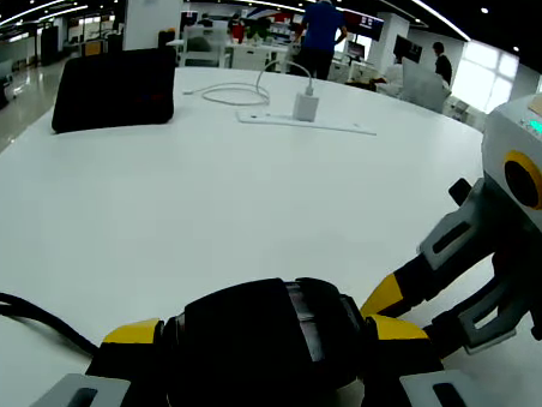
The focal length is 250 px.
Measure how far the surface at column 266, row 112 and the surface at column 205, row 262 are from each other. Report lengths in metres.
Approximately 0.379m.

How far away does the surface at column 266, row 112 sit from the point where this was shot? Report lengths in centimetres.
Approximately 49.0cm.

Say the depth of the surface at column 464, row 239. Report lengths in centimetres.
Approximately 11.6cm.

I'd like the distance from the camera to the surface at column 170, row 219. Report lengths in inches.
Approximately 8.6in.

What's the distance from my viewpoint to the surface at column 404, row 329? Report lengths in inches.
Approximately 3.3in.

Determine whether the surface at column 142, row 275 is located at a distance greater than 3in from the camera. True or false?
True.

